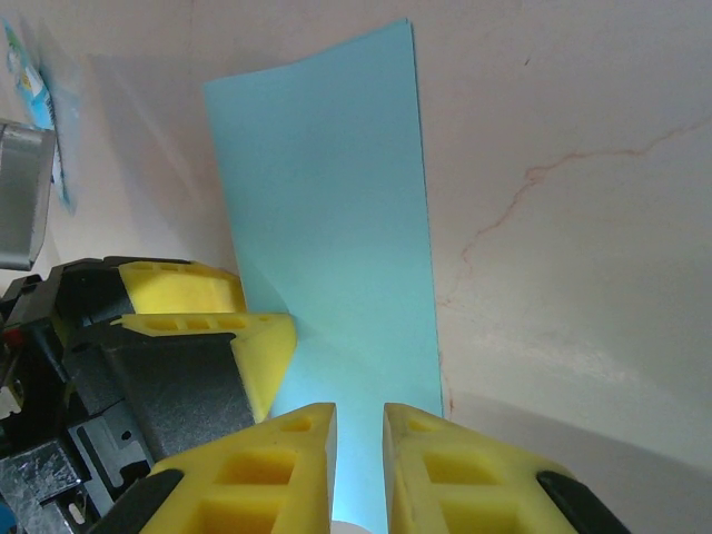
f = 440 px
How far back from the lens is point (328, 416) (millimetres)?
83 millimetres
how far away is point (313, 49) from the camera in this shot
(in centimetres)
13.7 centimetres
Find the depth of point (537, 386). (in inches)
4.4 inches
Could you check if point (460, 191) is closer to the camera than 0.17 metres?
Yes
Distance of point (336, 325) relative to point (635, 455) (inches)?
4.0 inches
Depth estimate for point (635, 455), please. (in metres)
0.099 metres
